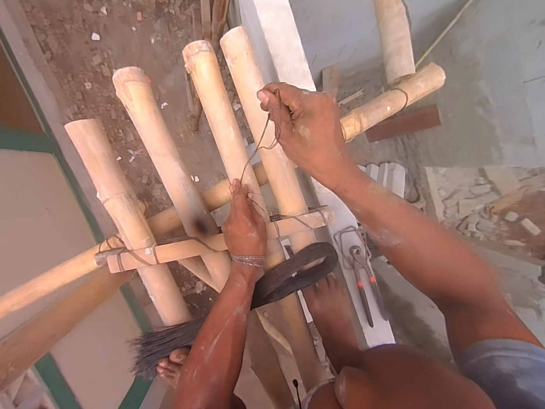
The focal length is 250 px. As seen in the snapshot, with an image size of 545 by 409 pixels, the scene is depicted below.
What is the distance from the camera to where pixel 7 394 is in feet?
4.49

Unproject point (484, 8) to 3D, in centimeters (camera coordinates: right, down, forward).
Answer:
(114.6, -106.0, 137.8)

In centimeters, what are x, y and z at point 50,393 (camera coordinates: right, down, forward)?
(-137.7, 117.1, 157.8)

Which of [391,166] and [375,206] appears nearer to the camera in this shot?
[375,206]

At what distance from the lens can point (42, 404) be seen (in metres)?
1.52

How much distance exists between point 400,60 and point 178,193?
1.745 ft

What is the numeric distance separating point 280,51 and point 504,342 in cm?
61.7

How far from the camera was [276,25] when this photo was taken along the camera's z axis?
1.861ft

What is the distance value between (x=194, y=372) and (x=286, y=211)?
1.014ft

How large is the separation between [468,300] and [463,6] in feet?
6.24

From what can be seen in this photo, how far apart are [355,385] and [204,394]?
0.672ft

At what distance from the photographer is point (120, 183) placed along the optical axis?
0.49 m

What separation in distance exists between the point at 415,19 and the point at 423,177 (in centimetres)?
133.5

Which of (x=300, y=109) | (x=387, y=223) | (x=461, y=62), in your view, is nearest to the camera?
(x=300, y=109)

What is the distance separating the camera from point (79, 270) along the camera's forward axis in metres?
0.57

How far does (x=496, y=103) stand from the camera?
152.8cm

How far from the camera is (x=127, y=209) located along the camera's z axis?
489 mm

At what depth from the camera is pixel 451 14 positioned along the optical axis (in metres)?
1.52

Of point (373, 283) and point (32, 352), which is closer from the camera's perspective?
point (32, 352)

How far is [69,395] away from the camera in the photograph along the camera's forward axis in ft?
5.50

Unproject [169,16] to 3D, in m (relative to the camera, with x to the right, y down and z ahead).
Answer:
(-0.919, -1.680, 2.279)

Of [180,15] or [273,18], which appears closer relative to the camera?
[273,18]

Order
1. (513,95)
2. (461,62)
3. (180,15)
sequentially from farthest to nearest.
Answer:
(180,15)
(461,62)
(513,95)
